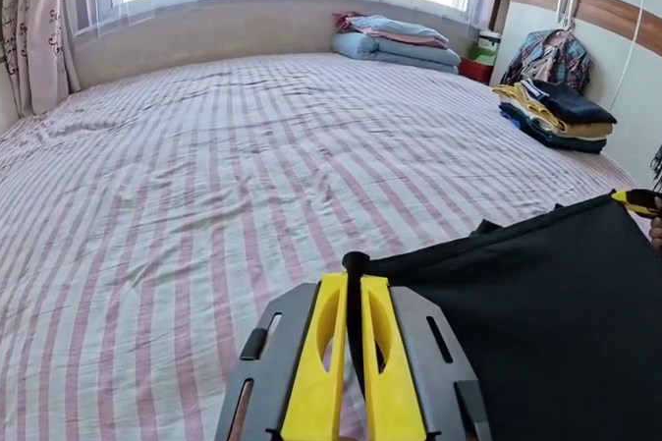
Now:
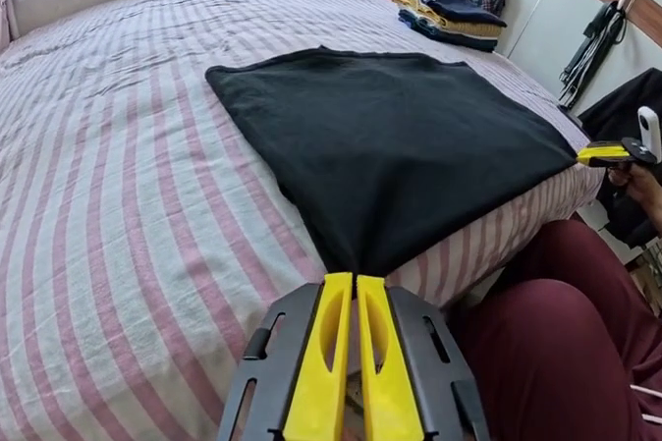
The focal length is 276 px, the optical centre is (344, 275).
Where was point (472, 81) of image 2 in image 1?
[626, 238]
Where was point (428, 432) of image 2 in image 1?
on the gripper
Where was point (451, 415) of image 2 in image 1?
on the gripper
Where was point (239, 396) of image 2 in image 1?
on the gripper
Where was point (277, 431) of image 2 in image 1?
on the gripper
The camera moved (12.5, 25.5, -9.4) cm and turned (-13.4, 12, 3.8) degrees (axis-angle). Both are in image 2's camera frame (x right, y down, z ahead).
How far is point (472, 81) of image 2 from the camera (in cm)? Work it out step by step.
Same point in image 1: (626, 238)
Lens distortion: too large to triangulate
Depth by eye ≈ 49.2 cm
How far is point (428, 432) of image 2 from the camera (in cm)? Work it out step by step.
Same point in image 1: it moves with the camera, so can't triangulate
Depth by eye ≈ 6.2 cm
